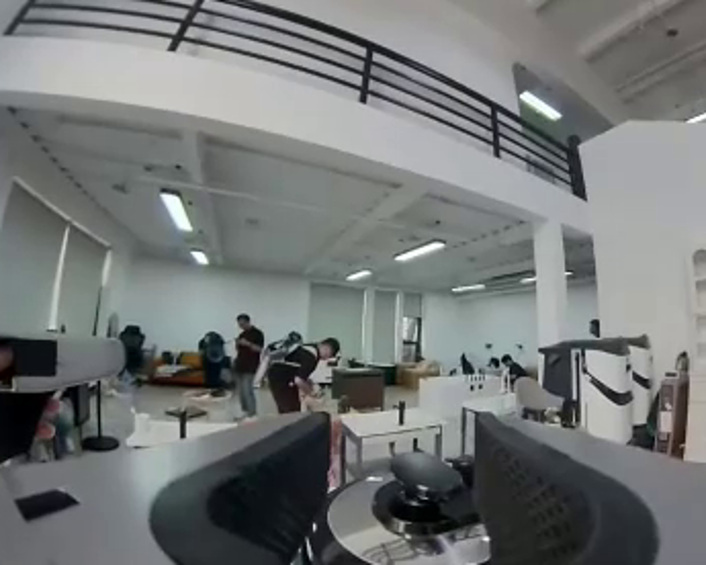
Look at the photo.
So which is further, the surface at x=518, y=164 or the surface at x=142, y=152?
Answer: surface at x=518, y=164
the depth at the surface at x=398, y=84 in m?
Answer: 2.75
Where along the depth axis is the surface at x=387, y=197, counting from the camera in m?
Answer: 3.32
Could you estimate how far the surface at x=224, y=117 is from the camera in m?
Answer: 1.92
the depth at the surface at x=445, y=152 in m?
Answer: 2.54
Could you estimate how far the surface at x=170, y=134 is from the camera in m?
Answer: 2.43
